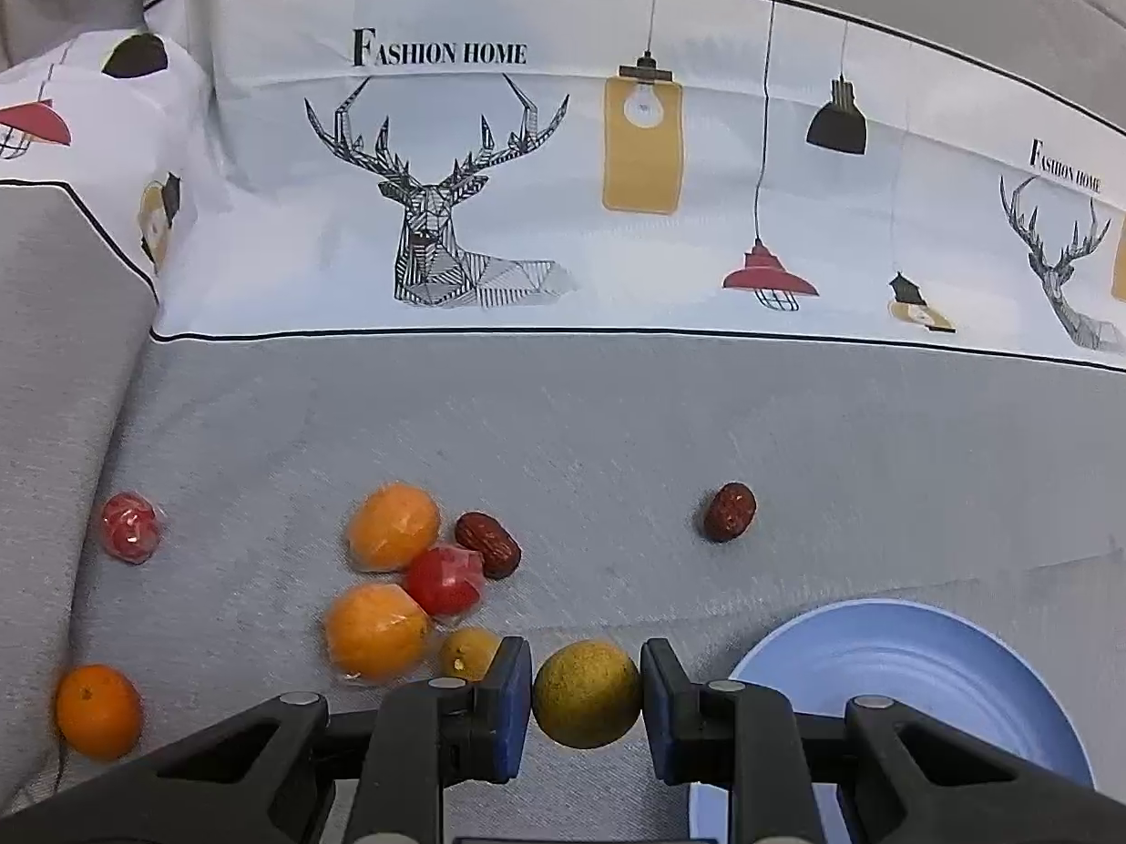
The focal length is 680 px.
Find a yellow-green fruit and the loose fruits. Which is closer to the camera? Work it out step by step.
Yellow-green fruit: at (588, 695), depth ≈ 13.3 cm
Loose fruits: at (419, 574), depth ≈ 27.3 cm
Depths: 13.3 < 27.3
Answer: yellow-green fruit
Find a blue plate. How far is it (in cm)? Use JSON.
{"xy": [929, 666], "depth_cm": 28.8}
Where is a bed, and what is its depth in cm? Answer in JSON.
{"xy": [884, 474], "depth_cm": 38.0}
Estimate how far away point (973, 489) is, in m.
0.383
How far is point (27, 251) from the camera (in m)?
0.222
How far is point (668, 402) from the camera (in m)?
0.396
